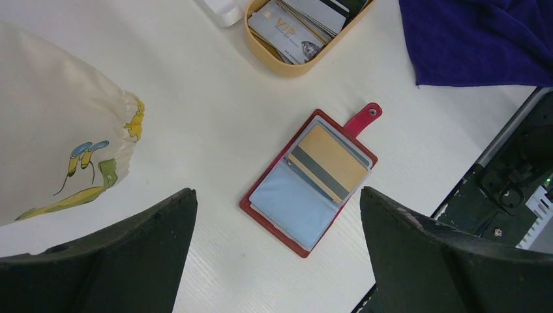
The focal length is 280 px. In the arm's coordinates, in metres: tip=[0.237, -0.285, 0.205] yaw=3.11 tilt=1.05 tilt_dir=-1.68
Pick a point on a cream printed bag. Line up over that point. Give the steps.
Cream printed bag: pixel (59, 130)
Spot straight below the gripper: (259, 198)
Offset right in the picture ≈ -0.106 m
Offset up in the picture ≈ 0.030 m
Picture right, in the arm's axes = (cos(yaw), sin(yaw)) = (cos(3.11), sin(3.11)) = (-1.000, 0.032)
Picture up, in the arm's axes = (-sin(yaw), cos(yaw)) = (-0.032, -1.000)
Move = offset right · picture right + offset up · picture up = -0.106 · (-1.000, 0.032) + 0.030 · (-0.032, -1.000) = (0.105, -0.033) m
New position = tip + move = (0.237, -0.285) + (0.105, -0.033) = (0.342, -0.318) m
Distance to move = √(0.105² + (-0.033)²) = 0.110 m
Lined up before the move (within 0.02 m)? 0.110 ≥ 0.02, so no
